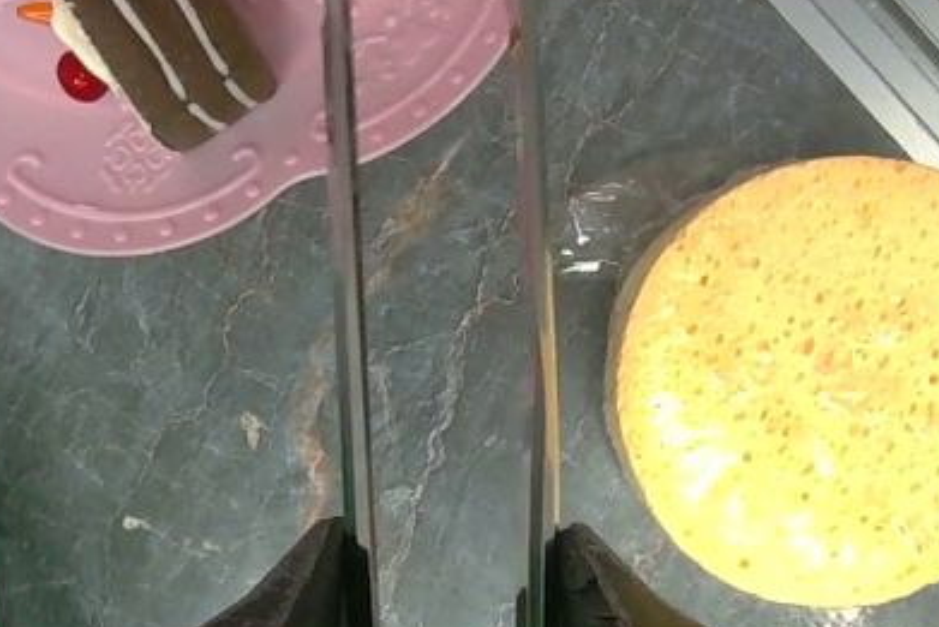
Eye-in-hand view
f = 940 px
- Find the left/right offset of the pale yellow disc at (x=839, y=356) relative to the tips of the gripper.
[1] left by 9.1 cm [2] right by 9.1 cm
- 2
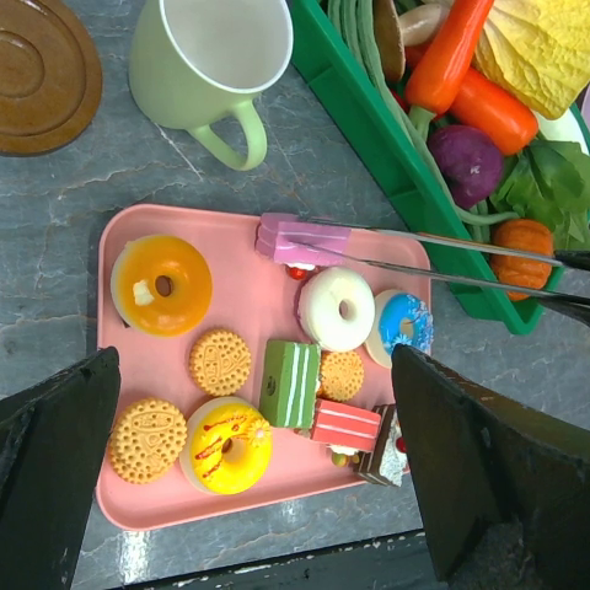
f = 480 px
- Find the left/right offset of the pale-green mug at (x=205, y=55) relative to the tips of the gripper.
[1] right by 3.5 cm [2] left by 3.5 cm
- 2
